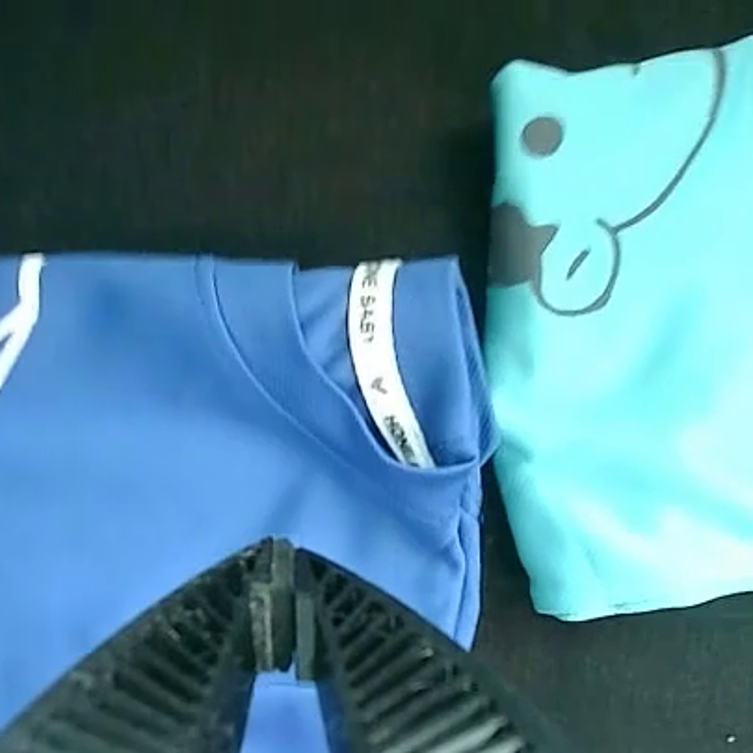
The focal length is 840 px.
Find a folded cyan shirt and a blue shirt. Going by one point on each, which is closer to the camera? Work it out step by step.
Folded cyan shirt: pixel (701, 354), depth ≈ 21.4 cm
Blue shirt: pixel (15, 482), depth ≈ 23.5 cm
Comparison: 21.4 < 23.5
Closer: folded cyan shirt
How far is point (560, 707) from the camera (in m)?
0.259
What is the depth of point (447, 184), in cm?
23.6
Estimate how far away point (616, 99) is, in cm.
20.9
